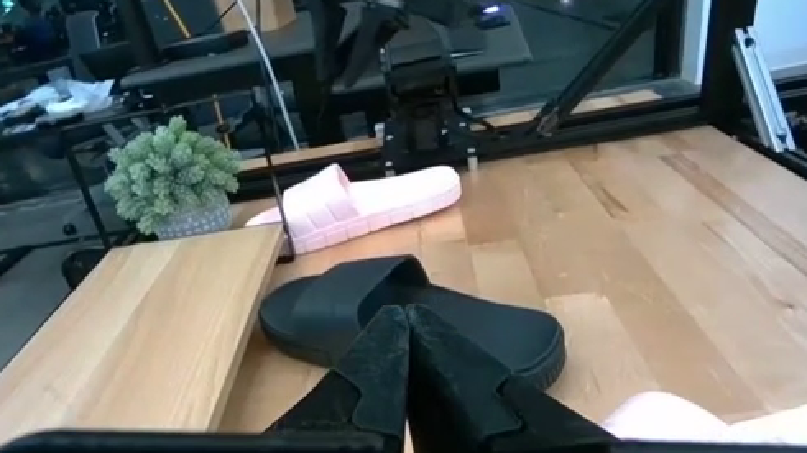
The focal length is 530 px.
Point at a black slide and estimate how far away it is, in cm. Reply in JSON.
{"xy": [316, 312], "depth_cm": 39.6}
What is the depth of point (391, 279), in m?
0.40
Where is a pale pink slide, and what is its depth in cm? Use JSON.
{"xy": [656, 417], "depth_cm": 21.1}
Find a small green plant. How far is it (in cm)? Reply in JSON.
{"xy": [171, 179], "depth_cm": 58.1}
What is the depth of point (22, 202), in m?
3.55
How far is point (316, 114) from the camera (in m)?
1.03
